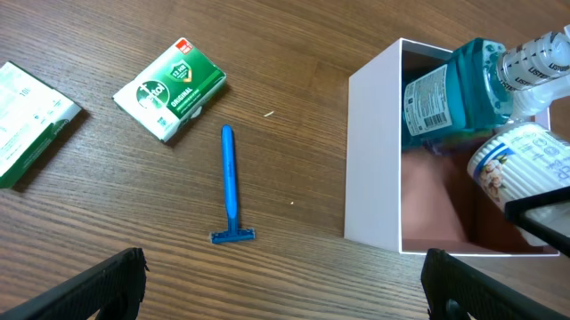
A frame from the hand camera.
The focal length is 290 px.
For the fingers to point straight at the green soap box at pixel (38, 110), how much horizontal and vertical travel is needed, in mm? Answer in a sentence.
In its own frame, the gripper should go toward the green soap box at pixel (38, 110) by 195 mm left and 8 mm up.
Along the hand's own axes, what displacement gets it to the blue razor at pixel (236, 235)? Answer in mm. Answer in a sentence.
In the end effector's own frame, reaching the blue razor at pixel (236, 235) takes a move of 46 mm left, 113 mm down and 146 mm forward.
